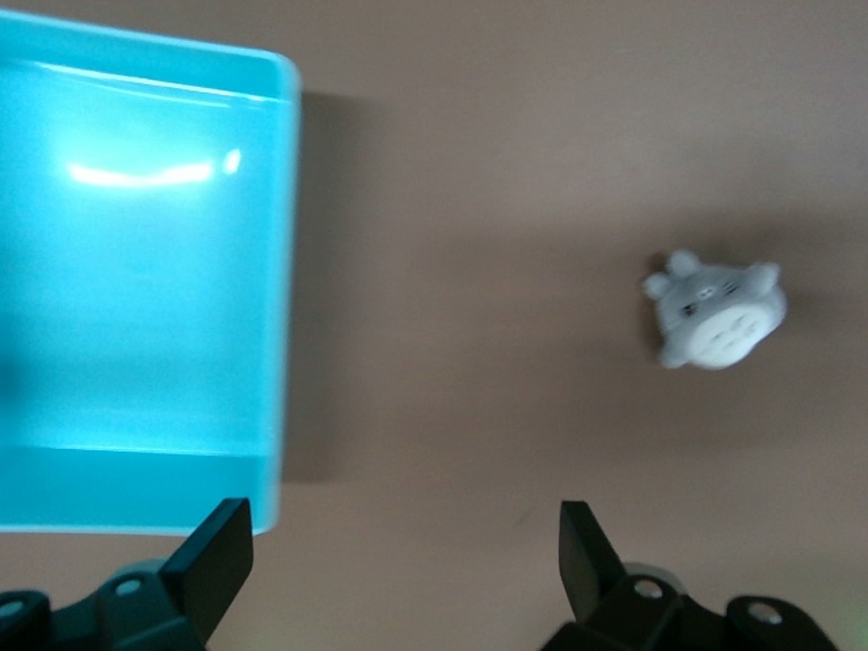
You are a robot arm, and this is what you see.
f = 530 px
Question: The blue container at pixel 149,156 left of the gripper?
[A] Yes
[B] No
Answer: A

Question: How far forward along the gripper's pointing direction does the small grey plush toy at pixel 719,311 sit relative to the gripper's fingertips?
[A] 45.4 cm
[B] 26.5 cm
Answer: B

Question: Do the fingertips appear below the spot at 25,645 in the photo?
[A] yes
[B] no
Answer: B

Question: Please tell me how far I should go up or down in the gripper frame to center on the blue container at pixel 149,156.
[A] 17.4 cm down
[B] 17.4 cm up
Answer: B

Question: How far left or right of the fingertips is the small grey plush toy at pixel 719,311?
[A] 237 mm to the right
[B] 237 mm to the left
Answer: A

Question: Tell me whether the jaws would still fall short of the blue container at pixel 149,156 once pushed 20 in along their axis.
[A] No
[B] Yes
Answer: A

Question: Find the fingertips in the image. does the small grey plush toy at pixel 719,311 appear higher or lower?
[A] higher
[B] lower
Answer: A

